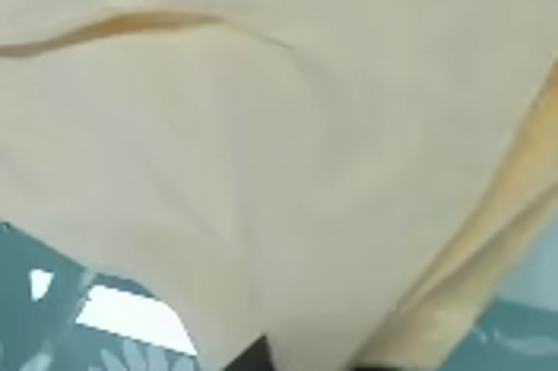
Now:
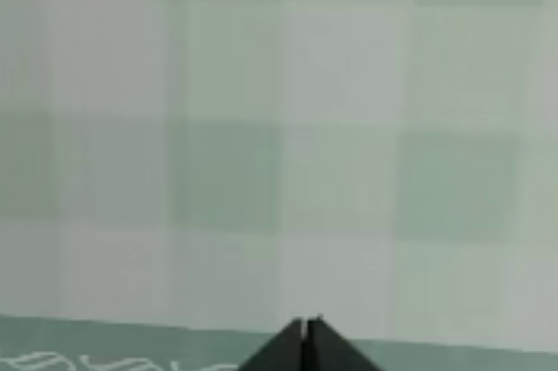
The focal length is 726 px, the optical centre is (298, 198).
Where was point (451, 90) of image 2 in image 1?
[494, 57]
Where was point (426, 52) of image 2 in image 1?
[471, 21]
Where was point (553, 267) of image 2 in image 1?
out of view
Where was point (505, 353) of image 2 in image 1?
[545, 306]
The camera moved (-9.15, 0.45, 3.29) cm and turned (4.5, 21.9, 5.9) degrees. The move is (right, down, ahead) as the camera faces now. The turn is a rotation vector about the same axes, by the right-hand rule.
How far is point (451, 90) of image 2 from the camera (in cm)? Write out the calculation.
Match in image 1: (494, 57)
Lens distortion: small
With the camera's turn undone = (494, 57) rotated by (-4.5, -21.9, -5.9) degrees = (199, 114)
Shift in x = 199 - 451 = -252 px
Pixels from centre = 199 - 298 = -99 px
Depth = (focal length · move right - pixels from centre · move ahead) / shift = (726 · (-9.15) - (-99) · 3.29) / (-252) = (-6642.9 - (-325.71)) / (-252) = -6317.19 / (-252) = 25.1 cm
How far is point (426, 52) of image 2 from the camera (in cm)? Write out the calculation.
Match in image 1: (471, 21)
Lens distortion: small
With the camera's turn undone = (471, 21) rotated by (-4.5, -21.9, -5.9) degrees = (174, 81)
Shift in x = 174 - 426 = -252 px
Pixels from centre = 174 - 298 = -124 px
Depth = (focal length · move right - pixels from centre · move ahead) / shift = (726 · (-9.15) - (-124) · 3.29) / (-252) = (-6642.9 - (-407.96)) / (-252) = -6234.94 / (-252) = 24.7 cm
